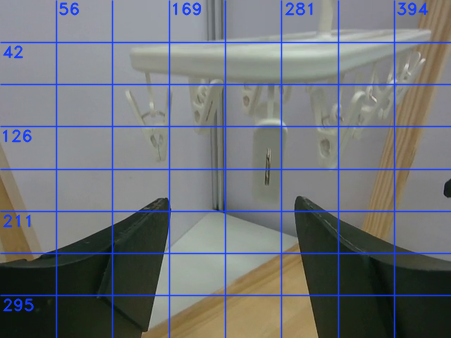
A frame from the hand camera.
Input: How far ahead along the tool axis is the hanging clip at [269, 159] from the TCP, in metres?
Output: 0.008 meters
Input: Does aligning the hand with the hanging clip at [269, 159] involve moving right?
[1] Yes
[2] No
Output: 1
